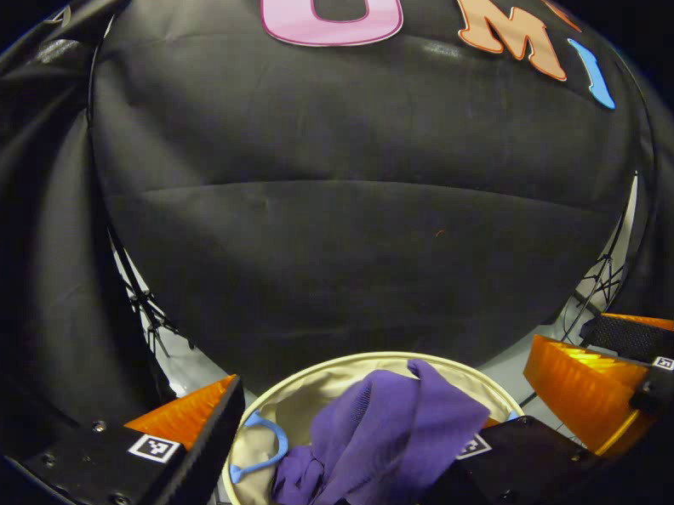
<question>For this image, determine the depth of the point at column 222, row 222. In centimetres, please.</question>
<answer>Seen from the camera, the point at column 222, row 222 lies at a depth of 43.0 centimetres.</answer>
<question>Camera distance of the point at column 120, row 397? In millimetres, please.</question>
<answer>Along the camera's viewing axis, the point at column 120, row 397 is 329 millimetres out.</answer>
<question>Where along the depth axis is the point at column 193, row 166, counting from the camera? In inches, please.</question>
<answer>The point at column 193, row 166 lies at roughly 15.3 inches from the camera.</answer>
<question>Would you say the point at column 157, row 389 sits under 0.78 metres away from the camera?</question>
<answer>Yes.</answer>
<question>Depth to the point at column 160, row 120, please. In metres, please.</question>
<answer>The point at column 160, row 120 has a depth from the camera of 0.344 metres.</answer>
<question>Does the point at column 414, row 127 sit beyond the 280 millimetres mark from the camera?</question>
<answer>Yes.</answer>
